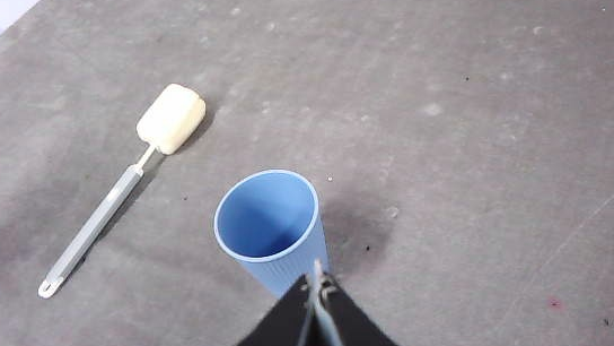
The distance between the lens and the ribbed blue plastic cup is 0.442 m.
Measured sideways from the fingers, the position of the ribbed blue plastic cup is 0.041 m left.
